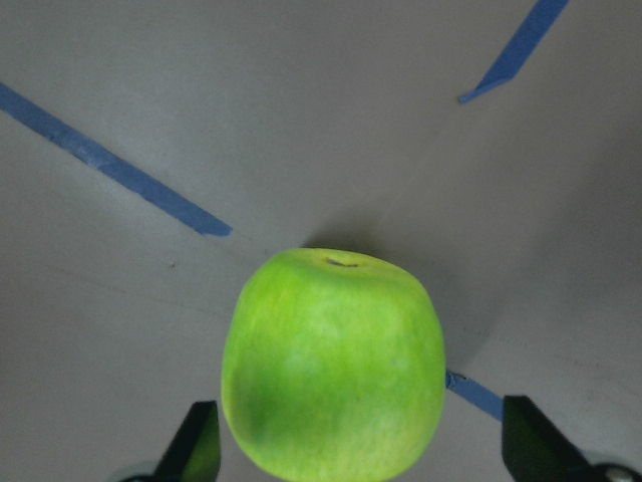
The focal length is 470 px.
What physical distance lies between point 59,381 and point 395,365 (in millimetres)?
171

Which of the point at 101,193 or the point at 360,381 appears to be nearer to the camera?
the point at 360,381

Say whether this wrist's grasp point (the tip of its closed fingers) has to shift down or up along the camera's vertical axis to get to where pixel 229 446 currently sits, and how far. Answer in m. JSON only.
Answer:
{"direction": "down", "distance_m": 0.042}

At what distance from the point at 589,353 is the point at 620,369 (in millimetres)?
17

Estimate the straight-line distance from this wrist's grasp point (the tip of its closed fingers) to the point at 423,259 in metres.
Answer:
0.07

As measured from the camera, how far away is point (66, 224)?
203 millimetres

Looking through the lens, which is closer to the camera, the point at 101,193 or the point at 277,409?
the point at 277,409

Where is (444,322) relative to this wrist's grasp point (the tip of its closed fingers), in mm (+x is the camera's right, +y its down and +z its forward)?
(42, -22, 46)

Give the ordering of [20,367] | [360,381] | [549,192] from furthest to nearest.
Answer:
[20,367]
[549,192]
[360,381]

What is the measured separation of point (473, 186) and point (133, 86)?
0.14m

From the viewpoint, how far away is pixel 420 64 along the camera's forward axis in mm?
182

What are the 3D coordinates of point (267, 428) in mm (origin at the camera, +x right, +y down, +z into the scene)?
(-17, 57, 141)

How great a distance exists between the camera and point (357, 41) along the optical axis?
0.18 meters

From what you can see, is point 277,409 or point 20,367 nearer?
point 277,409

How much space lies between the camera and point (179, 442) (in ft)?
0.40

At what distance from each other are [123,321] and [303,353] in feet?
0.37

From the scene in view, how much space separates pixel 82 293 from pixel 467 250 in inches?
6.76

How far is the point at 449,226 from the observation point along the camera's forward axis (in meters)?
0.20

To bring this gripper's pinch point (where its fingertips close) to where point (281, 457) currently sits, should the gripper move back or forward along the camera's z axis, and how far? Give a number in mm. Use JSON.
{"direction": "back", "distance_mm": 18}

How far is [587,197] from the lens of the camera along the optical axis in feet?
0.63

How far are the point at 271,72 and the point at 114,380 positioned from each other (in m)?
0.16

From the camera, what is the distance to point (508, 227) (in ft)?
0.64

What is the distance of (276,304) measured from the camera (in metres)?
0.15

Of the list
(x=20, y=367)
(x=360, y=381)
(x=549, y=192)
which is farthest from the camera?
(x=20, y=367)

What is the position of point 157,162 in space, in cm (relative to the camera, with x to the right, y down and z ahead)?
(-6.9, -3.3, 19.5)

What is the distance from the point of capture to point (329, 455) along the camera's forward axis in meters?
0.14

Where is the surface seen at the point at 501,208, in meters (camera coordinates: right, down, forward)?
(0.074, -0.014, 0.193)
